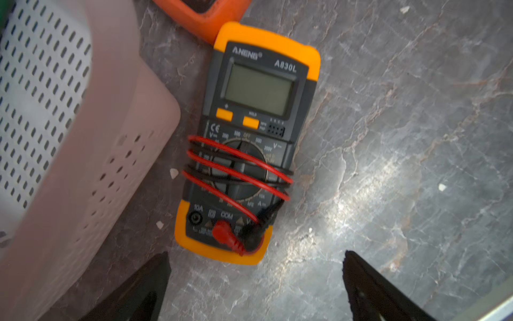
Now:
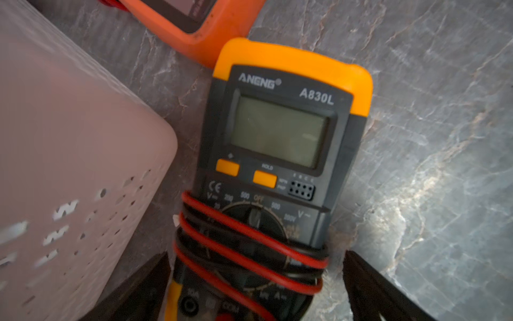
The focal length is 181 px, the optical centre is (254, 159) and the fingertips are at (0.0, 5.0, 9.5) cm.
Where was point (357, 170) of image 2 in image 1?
[315, 128]
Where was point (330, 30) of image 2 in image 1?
[299, 25]
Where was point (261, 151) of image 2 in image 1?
[248, 104]
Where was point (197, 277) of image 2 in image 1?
[202, 194]
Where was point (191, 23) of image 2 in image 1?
[201, 5]
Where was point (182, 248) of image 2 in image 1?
[192, 172]
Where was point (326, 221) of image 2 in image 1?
[292, 151]
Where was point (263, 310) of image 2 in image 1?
[250, 212]
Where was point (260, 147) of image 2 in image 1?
[247, 101]
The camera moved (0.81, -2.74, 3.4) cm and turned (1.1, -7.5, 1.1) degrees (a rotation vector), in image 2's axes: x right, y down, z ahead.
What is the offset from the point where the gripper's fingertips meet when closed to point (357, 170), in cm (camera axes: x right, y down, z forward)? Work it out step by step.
In image 1: (315, 128)
Lens distortion: small
With the camera's turn undone = (315, 128) rotated by (-1.1, 7.5, -1.1) degrees = (342, 129)
Shift in y = 129 − 170 = -41 px
Pixels from centre = 129 − 159 = -30 px
Depth = (focal length × move down − pixels from centre × move ahead) / shift = (181 × (-2.74) − (-30) × 3.4) / (-41) = (-495.94 − (-102)) / (-41) = -393.94 / (-41) = 9.6 cm
Right of the camera = (x − centre x) × depth / focal length = (357 − 254) × 9.6 / 181 = 5.5 cm
Down from the camera = (y − centre y) × depth / focal length = (170 − 159) × 9.6 / 181 = 0.6 cm
Offset = (right, down, depth) − fingertips = (5.5, 0.6, 9.6) − (0.0, 5.0, 9.5) = (5.5, -4.4, 0.1) cm
Between the fingers? no
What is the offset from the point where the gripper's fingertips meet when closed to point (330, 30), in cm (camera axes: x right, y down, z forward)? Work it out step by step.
In image 1: (299, 25)
Lens distortion: small
With the camera's turn undone = (299, 25) rotated by (-1.1, 7.5, -1.1) degrees = (322, 24)
Shift in x = 322 − 330 = -8 px, too small to triangulate
Estimated depth ≈ 10.3 cm
Right of the camera ≈ 4.3 cm
Down from the camera ≈ -6.9 cm
Offset = (right, down, depth) − fingertips = (4.3, -6.9, 10.3) − (0.0, 5.0, 9.5) = (4.3, -11.9, 0.8) cm
Between the fingers? no
